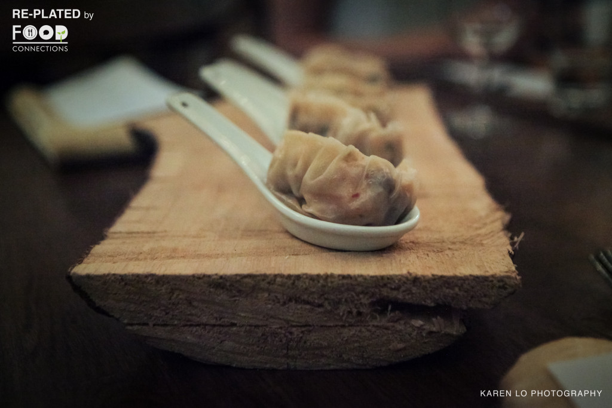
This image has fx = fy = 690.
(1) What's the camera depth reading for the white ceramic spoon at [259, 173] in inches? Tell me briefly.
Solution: Somewhere near 12.8 inches.
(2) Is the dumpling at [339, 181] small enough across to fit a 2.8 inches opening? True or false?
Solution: True.
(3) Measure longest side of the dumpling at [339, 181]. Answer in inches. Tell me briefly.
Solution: About 2.5 inches, I think.
